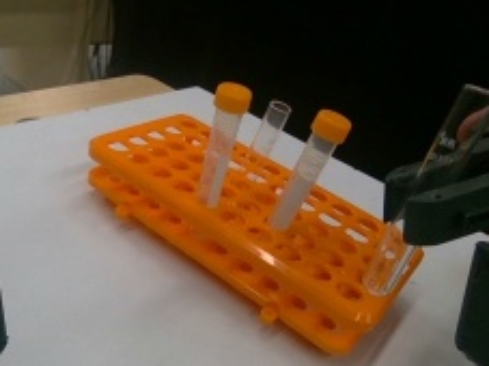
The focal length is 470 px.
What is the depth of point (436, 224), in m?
0.192
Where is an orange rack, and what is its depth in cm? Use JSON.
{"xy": [294, 268], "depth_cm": 28.8}
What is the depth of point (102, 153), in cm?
35.6
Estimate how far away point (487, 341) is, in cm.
8.6
